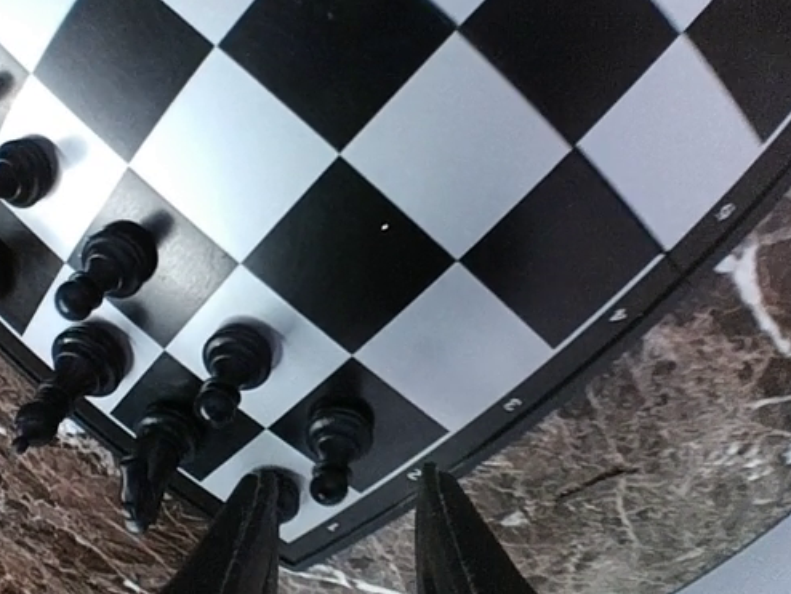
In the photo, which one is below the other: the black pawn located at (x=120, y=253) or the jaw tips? The jaw tips appear below the black pawn located at (x=120, y=253) in the photo.
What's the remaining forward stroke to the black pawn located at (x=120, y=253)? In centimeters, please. About 3.3 centimeters, forward only.
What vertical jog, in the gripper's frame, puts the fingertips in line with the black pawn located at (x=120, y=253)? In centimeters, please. Move the gripper 3.4 centimeters up.
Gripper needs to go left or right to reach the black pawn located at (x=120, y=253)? Pretty sure it's left.
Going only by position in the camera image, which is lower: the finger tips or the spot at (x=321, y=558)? The spot at (x=321, y=558) is lower in the camera image.
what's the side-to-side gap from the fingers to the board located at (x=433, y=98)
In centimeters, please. From here, 1.6 centimeters to the right.
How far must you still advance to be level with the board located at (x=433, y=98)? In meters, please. The board located at (x=433, y=98): 0.036 meters.
